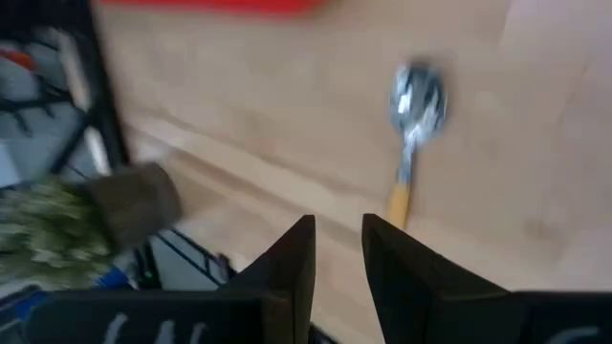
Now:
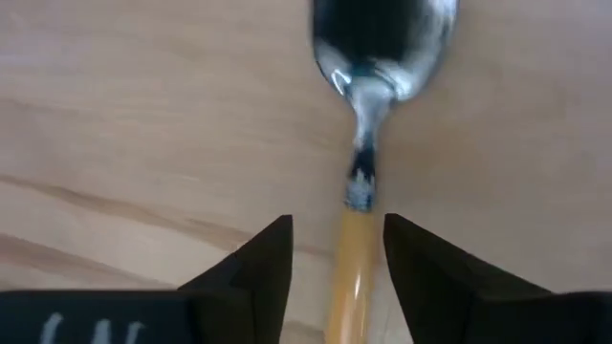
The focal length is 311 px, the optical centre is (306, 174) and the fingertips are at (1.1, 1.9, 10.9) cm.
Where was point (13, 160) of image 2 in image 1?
[242, 136]
